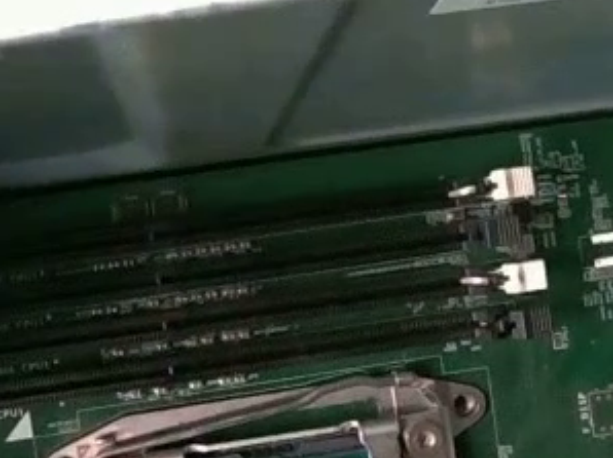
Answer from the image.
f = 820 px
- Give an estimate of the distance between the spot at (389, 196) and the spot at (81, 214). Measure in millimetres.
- They're about 72 millimetres apart.
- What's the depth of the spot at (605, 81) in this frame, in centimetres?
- Roughly 16.6 centimetres.
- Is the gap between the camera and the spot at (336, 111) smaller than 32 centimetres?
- Yes.
